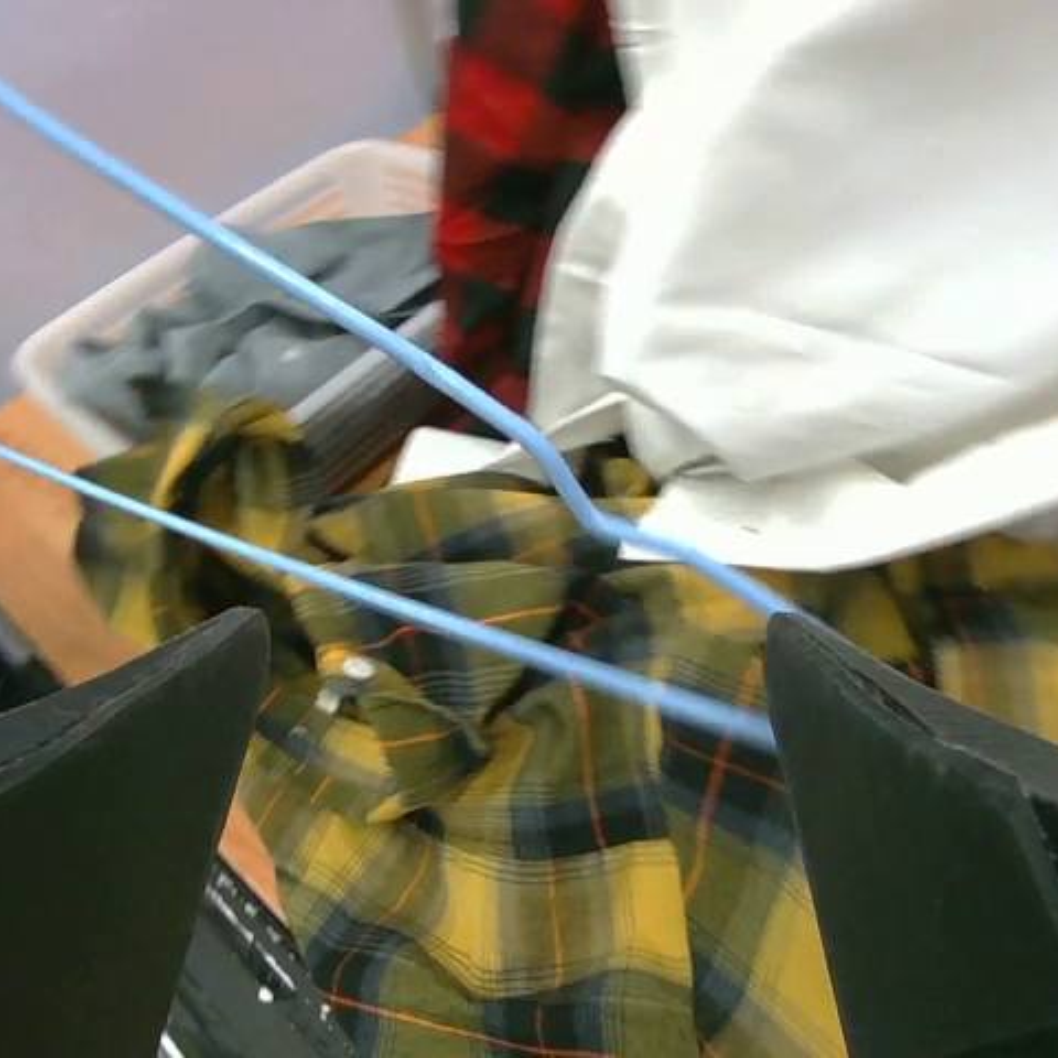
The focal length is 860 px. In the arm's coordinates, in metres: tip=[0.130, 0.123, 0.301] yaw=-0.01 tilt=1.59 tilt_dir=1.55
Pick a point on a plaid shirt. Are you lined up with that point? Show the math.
Plaid shirt: pixel (527, 865)
Where the gripper would land, going straight down: (632, 984)
Gap right in the picture ≈ -0.040 m
Gap up in the picture ≈ 0.046 m
Picture right, in the arm's axes = (cos(yaw), sin(yaw)) = (cos(-0.01), sin(-0.01)) = (1.000, -0.010)
Picture up, in the arm's axes = (-sin(yaw), cos(yaw)) = (0.010, 1.000)
Move = gap right × picture right + gap up × picture up = -0.040 × (1.000, -0.010) + 0.046 × (0.010, 1.000) = (-0.040, 0.046) m
Target = tip + move = (0.130, 0.123) + (-0.040, 0.046) = (0.090, 0.169) m
Distance to move = √((-0.040)² + 0.046²) = 0.061 m
Lined up (within 0.02 m)? 0.061 ≥ 0.02, so no
